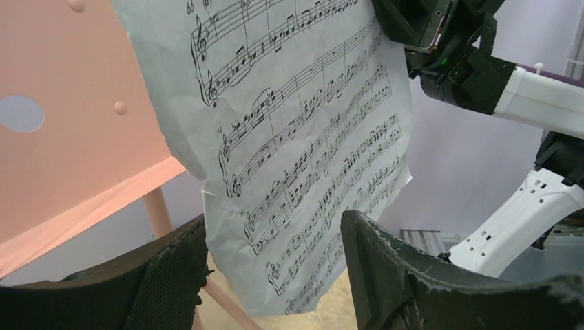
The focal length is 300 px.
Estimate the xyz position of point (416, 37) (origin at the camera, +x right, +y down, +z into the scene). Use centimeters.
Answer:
(8.6, -9.3, 21.0)

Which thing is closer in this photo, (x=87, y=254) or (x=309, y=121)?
(x=309, y=121)

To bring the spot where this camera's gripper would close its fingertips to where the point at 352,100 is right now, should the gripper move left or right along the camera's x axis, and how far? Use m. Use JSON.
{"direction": "right", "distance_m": 0.044}

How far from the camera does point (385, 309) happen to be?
0.316ft

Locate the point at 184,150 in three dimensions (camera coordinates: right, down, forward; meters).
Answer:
(-0.039, -0.006, 0.102)

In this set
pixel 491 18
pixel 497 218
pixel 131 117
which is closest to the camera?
pixel 131 117

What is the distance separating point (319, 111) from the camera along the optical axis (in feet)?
0.537

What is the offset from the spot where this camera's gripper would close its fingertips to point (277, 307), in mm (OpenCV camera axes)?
(-3, 54, 18)

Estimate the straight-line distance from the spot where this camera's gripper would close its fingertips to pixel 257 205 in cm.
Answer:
1.6

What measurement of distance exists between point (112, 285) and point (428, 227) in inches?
32.38

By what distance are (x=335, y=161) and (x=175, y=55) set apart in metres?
0.122

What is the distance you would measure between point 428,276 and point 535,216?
0.461 metres

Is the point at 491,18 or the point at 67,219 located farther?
the point at 491,18

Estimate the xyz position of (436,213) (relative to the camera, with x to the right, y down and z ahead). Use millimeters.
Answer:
(358, 117, 755)

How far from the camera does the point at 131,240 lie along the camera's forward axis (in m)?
0.823

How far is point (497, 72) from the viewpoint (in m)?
0.308

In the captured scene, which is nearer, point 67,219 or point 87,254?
point 67,219

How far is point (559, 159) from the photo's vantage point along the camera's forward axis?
0.410 m

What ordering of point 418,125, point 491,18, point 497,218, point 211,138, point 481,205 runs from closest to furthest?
point 211,138
point 491,18
point 497,218
point 418,125
point 481,205

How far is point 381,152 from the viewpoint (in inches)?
9.47

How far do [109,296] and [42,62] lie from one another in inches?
6.51

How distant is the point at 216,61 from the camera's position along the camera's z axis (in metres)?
0.102

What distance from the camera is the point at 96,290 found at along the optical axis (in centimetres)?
6.3

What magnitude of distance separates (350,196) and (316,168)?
56 millimetres

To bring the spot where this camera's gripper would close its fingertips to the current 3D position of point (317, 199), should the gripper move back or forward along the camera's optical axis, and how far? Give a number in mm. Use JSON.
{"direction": "forward", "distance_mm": 34}

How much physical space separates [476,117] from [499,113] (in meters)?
0.337

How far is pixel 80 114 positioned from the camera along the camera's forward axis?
18.1cm
